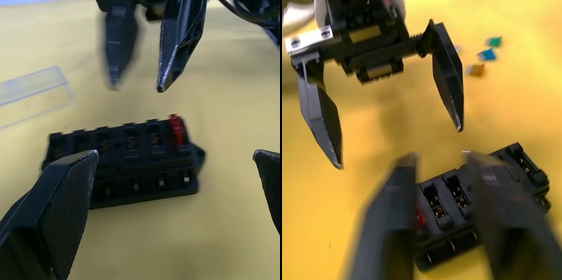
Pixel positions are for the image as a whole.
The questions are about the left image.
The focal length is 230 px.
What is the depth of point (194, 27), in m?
0.12
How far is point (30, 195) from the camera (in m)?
0.06
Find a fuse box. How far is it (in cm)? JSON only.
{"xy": [122, 160], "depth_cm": 13.3}
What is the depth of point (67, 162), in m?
0.08
